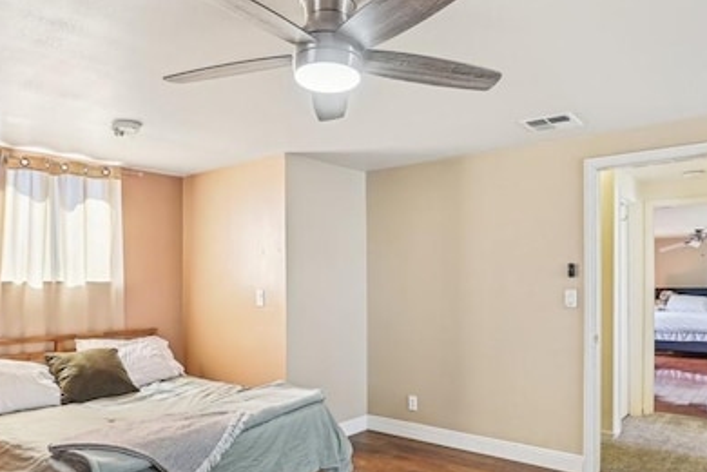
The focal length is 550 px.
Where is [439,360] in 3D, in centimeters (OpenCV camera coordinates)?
(75, 109, 465)

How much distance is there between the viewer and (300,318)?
444 centimetres

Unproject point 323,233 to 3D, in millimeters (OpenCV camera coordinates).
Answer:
(-261, -6, 4772)

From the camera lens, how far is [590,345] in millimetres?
3832

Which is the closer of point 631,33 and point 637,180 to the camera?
point 631,33

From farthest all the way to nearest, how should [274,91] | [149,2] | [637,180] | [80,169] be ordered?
[637,180]
[80,169]
[274,91]
[149,2]

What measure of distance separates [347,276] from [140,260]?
192cm

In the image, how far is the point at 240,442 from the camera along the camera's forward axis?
284 centimetres

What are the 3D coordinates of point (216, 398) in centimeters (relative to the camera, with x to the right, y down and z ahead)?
(-93, 110, 358)

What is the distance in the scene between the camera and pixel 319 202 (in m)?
4.75

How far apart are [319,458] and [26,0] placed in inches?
108

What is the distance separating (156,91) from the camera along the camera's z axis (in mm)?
3022

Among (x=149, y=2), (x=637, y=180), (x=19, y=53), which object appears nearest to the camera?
(x=149, y=2)

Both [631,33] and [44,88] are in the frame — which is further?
[44,88]

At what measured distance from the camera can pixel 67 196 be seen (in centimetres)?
447

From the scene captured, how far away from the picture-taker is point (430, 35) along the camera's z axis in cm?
238

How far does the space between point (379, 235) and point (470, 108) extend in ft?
6.42

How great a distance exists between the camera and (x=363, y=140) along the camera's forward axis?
410 cm

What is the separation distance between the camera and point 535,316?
414 cm

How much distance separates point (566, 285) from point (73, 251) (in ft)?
12.8

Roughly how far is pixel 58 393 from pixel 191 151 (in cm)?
201

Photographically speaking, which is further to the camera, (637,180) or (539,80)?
(637,180)

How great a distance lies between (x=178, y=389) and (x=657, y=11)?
3.66 m
